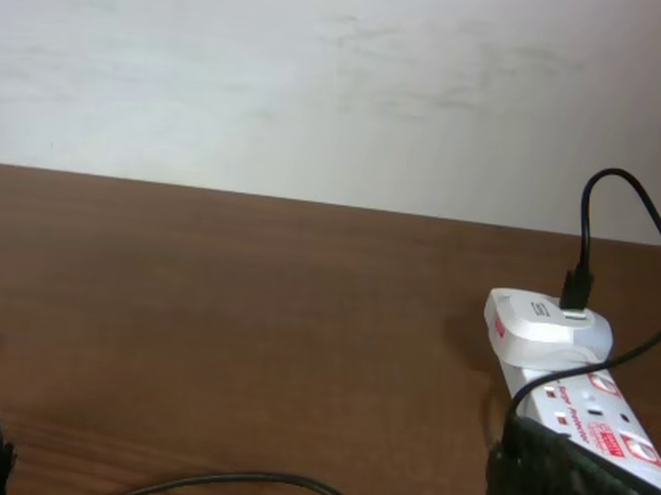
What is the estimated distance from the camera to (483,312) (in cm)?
47.4

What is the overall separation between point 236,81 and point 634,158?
0.442 m

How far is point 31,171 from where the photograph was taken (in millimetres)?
611

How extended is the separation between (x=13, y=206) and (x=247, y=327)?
1.067 ft

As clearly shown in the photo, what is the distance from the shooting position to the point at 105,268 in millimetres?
448

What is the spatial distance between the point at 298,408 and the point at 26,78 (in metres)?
0.517

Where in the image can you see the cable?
(214, 481)

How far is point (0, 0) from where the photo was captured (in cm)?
53.4

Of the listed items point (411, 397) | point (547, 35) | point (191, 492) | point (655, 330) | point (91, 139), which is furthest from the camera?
point (91, 139)

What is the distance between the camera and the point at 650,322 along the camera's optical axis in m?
0.503

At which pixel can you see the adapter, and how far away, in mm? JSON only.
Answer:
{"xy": [547, 322], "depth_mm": 363}

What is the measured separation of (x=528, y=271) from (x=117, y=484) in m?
0.439

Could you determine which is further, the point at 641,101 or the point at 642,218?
the point at 642,218

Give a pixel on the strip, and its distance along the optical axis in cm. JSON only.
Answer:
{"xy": [602, 427], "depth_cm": 32.8}

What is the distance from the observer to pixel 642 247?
64.9 cm

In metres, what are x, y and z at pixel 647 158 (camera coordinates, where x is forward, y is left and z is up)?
(0.607, -0.336, 0.096)

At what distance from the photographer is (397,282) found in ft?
1.638

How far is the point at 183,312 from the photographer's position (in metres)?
0.408

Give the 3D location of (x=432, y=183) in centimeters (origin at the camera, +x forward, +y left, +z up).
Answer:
(62.6, -11.5, 7.4)

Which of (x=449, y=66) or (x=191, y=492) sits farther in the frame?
(x=449, y=66)
